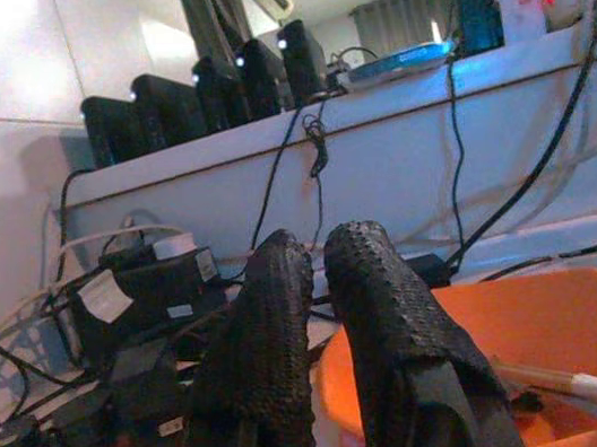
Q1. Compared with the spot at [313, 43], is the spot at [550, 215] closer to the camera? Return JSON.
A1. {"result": true}

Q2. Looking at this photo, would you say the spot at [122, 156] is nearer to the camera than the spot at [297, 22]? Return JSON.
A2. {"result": false}

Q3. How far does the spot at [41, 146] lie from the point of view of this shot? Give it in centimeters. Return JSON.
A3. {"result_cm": 62.6}

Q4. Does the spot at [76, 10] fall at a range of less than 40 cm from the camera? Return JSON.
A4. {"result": false}

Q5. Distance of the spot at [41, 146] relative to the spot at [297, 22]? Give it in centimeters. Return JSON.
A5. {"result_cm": 39.1}

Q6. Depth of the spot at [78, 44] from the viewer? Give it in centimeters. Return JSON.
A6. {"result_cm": 76.7}

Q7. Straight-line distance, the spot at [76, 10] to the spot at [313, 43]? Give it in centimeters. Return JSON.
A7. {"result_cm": 47.8}

